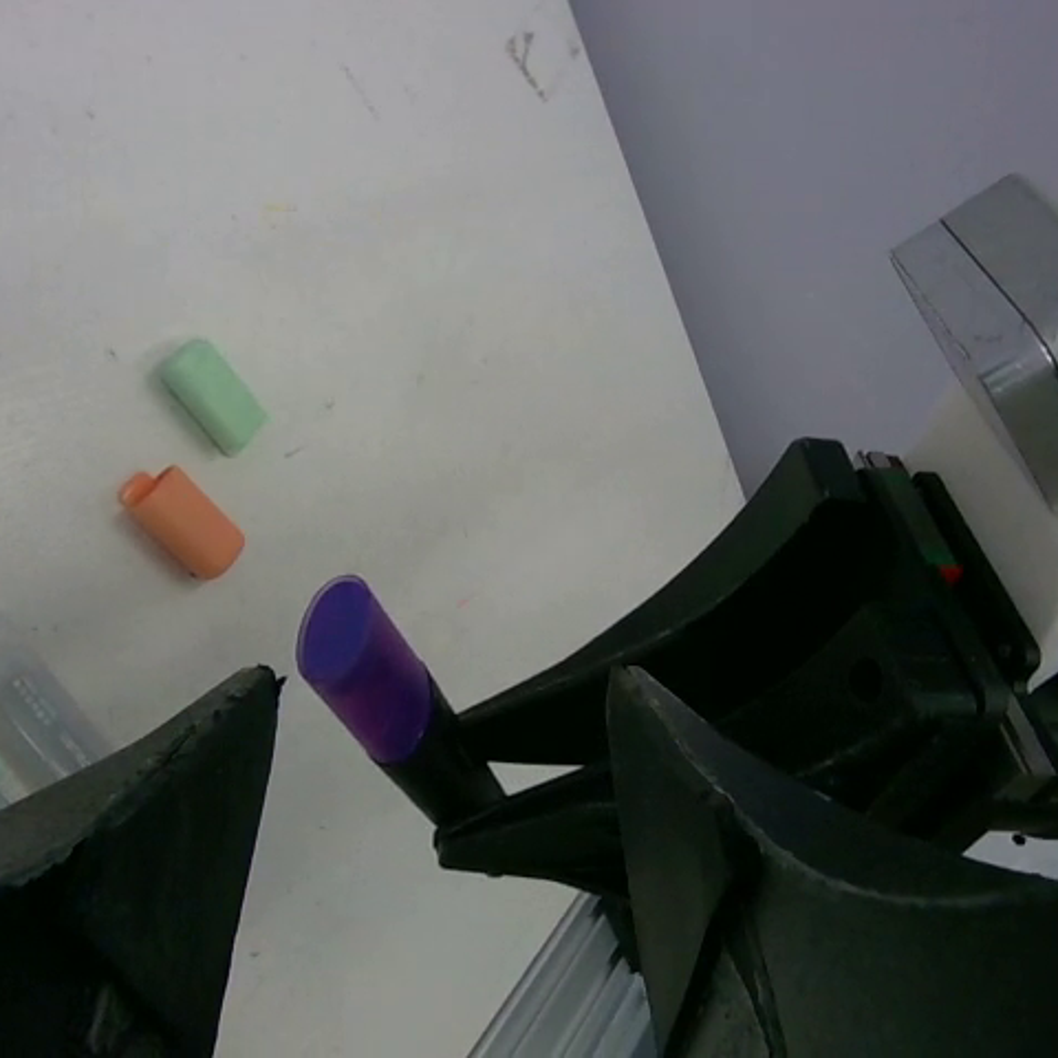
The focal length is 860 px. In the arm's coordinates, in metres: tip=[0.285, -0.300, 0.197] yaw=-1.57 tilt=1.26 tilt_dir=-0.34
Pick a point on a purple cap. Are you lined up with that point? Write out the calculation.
Purple cap: pixel (358, 662)
Where the gripper would land, going straight down: (353, 688)
Gap right in the image: about -0.001 m
Gap up in the image: about 0.005 m
Image right, in the arm's axes = (cos(yaw), sin(yaw)) = (cos(-1.57), sin(-1.57)) = (0.001, -1.000)
Image up, in the arm's axes = (-sin(yaw), cos(yaw)) = (1.000, 0.001)
Move = gap right * image right + gap up * image up = -0.001 * (0.001, -1.000) + 0.005 * (1.000, 0.001) = (0.005, 0.001) m
New position = tip + move = (0.285, -0.300) + (0.005, 0.001) = (0.290, -0.299) m
Distance to move = sqrt(0.005^2 + 0.001^2) = 0.005 m
Lined up (within 0.02 m)? 0.005 < 0.02, so yes
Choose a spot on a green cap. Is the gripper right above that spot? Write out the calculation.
Green cap: pixel (206, 384)
Where the gripper would land, going straight down: (353, 688)
Gap right in the image: about 0.035 m (measured parallel to the ground, though from here the point appears left of the landing spot)
Gap up in the image: about 0.124 m
Image right, in the arm's axes = (cos(yaw), sin(yaw)) = (cos(-1.57), sin(-1.57)) = (0.001, -1.000)
Image up, in the arm's axes = (-sin(yaw), cos(yaw)) = (1.000, 0.001)
Move = gap right * image right + gap up * image up = 0.035 * (0.001, -1.000) + 0.124 * (1.000, 0.001) = (0.124, -0.035) m
New position = tip + move = (0.285, -0.300) + (0.124, -0.035) = (0.409, -0.335) m
Distance to move = sqrt(0.124^2 + (-0.035)^2) = 0.129 m
Lined up (within 0.02 m)? 0.129 >= 0.02, so no
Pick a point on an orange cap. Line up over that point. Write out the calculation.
Orange cap: pixel (170, 508)
Where the gripper would land, going straight down: (353, 688)
Gap right in the image: about 0.027 m (measured parallel to the ground, though from here the point appears left of the landing spot)
Gap up in the image: about 0.074 m
Image right, in the arm's axes = (cos(yaw), sin(yaw)) = (cos(-1.57), sin(-1.57)) = (0.001, -1.000)
Image up, in the arm's axes = (-sin(yaw), cos(yaw)) = (1.000, 0.001)
Move = gap right * image right + gap up * image up = 0.027 * (0.001, -1.000) + 0.074 * (1.000, 0.001) = (0.074, -0.027) m
New position = tip + move = (0.285, -0.300) + (0.074, -0.027) = (0.359, -0.327) m
Distance to move = sqrt(0.074^2 + (-0.027)^2) = 0.079 m
Already lined up (within 0.02 m)? 0.079 >= 0.02, so no
